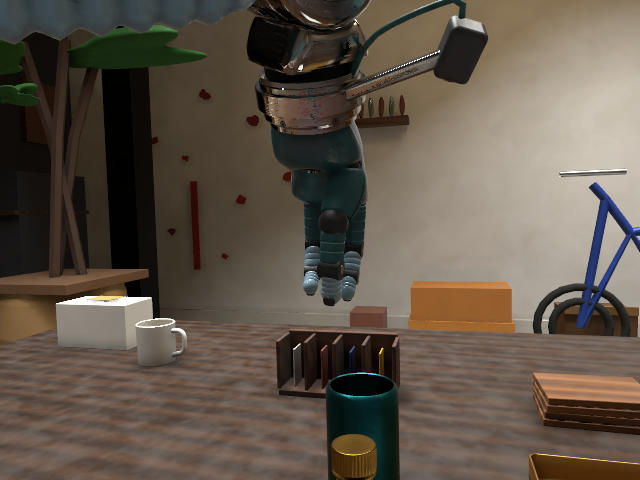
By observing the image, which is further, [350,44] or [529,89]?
[529,89]

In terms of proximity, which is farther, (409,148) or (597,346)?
(409,148)

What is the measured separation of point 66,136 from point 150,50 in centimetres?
317.7

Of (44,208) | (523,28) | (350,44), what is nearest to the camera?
(350,44)

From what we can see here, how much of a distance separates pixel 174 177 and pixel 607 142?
3.98 metres

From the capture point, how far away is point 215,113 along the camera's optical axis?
4723mm

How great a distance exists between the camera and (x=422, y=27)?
4.15 m

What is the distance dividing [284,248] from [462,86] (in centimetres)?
218.5

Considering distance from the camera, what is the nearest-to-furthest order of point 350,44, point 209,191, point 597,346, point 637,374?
point 350,44
point 637,374
point 597,346
point 209,191

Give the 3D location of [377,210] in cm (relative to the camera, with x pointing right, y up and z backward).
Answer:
(53.0, 27.2, -435.5)

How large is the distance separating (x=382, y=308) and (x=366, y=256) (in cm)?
54.9

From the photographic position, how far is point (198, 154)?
4799mm

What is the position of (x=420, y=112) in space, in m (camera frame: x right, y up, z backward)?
(0.894, 1.134, -4.202)

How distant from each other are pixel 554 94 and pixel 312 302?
2788mm

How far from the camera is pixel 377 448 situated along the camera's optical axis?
1.801 feet

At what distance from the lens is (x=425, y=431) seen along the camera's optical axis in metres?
0.74

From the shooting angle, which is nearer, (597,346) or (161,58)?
(597,346)

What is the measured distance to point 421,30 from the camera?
4158 mm

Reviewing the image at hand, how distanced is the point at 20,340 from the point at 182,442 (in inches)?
36.59

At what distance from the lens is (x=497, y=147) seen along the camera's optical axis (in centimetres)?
405.2

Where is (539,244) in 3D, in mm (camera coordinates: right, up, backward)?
(1864, -38, -4011)

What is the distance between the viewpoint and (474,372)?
1.00 metres

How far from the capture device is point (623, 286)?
12.675 feet
